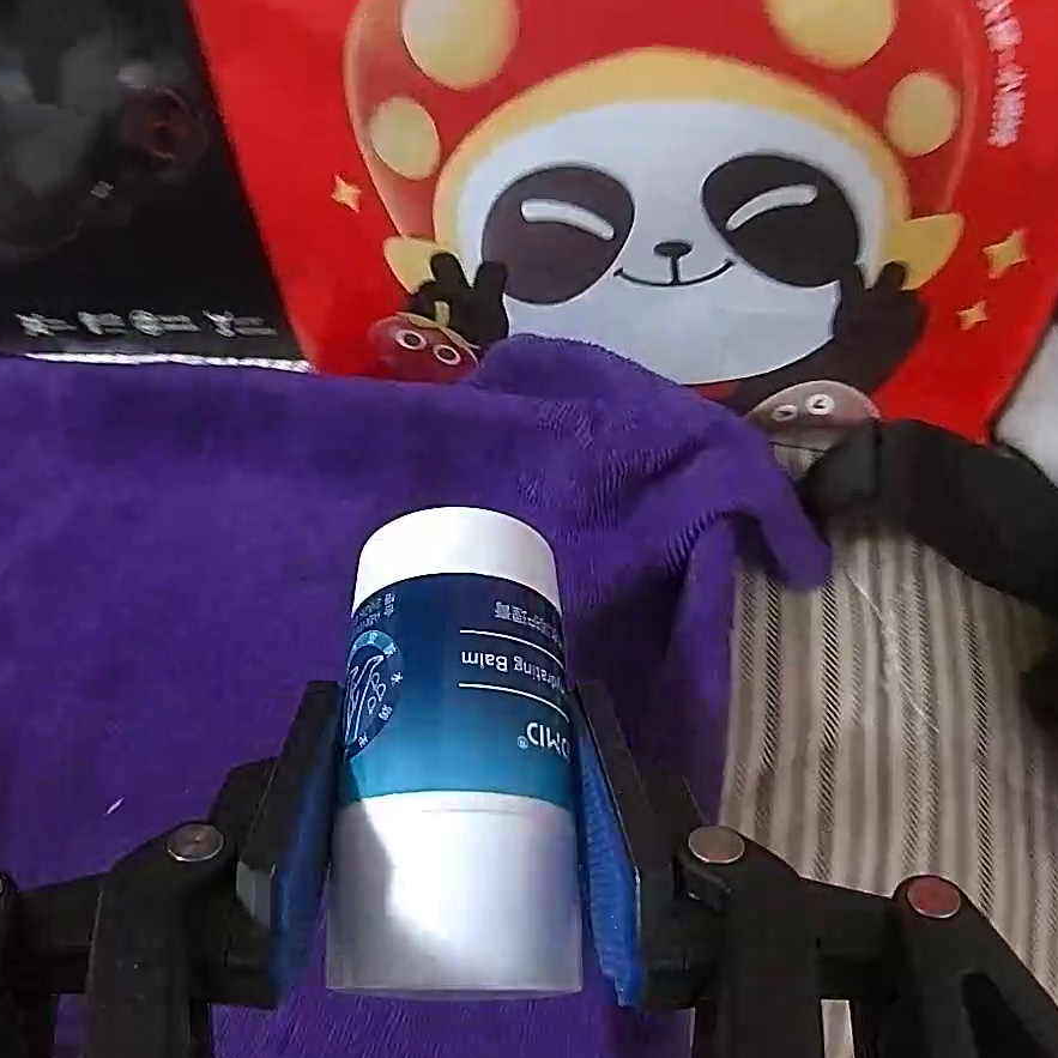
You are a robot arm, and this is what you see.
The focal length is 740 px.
what is distance of the red paper bag at pixel 743,29 to the camera Answer: 11.9 cm
what is distance of the purple towel at pixel 37,597 to the camera Answer: 20.5 cm
what is distance of the blue label at pixel 457,677 to the camera Answer: 9.5 cm
I'm wondering whether the blue label at pixel 457,677 is less wide than 7 cm. Yes or no? Answer: yes
